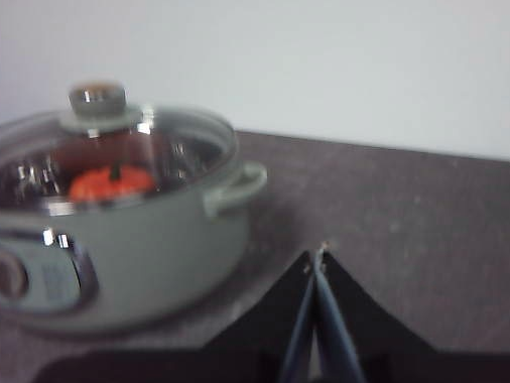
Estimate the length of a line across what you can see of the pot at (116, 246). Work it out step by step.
Physical size ≈ 20.8 cm
Edge pixels: (125, 94), (125, 329)
Size in pixels = 329 − 94 = 235 px
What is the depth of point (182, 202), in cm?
36.3
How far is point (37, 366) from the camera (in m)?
0.36
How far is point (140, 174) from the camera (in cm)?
45.1
